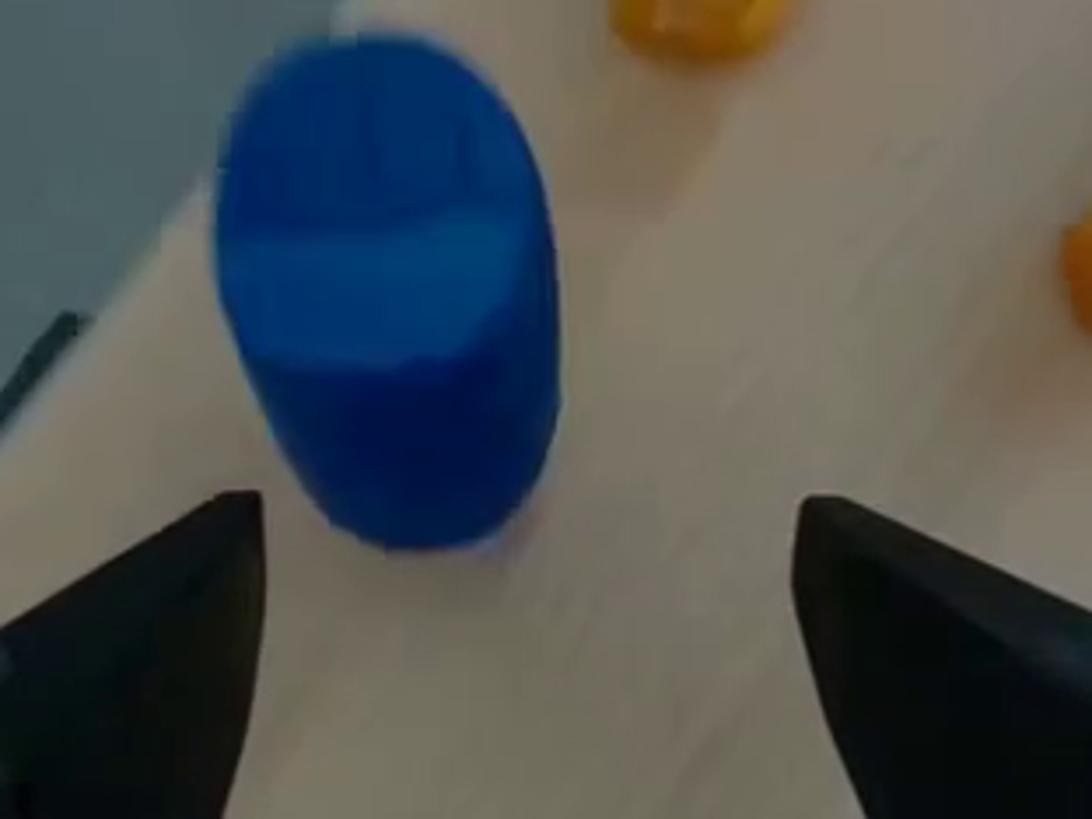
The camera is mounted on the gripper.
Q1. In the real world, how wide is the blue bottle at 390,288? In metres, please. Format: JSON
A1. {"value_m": 0.038}

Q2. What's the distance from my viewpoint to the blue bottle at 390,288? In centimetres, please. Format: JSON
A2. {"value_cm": 12.3}

